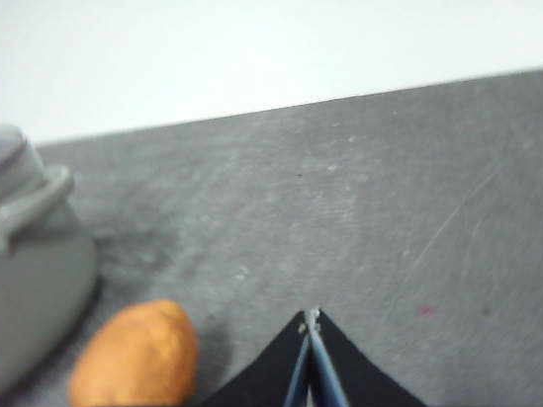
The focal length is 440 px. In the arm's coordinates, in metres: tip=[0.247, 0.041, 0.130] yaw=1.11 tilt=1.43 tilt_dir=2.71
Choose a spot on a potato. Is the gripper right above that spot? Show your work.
Potato: at (135, 359)
Going straight down, the gripper lands: below the image
Offset right in the image ≈ -0.112 m
Offset up in the image ≈ 0.079 m
Image right, in the arm's axes = (cos(yaw), sin(yaw)) = (cos(1.11), sin(1.11)) = (0.445, 0.896)
Image up, in the arm's axes = (-sin(yaw), cos(yaw)) = (-0.896, 0.445)
Move = offset right × image right + offset up × image up = -0.112 × (0.445, 0.896) + 0.079 × (-0.896, 0.445) = (-0.121, -0.065) m
New position = tip + move = (0.247, 0.041) + (-0.121, -0.065) = (0.126, -0.024) m
Distance to move = √((-0.121)² + (-0.065)²) = 0.137 m
Lined up (within 0.02 m)? 0.137 ≥ 0.02, so no
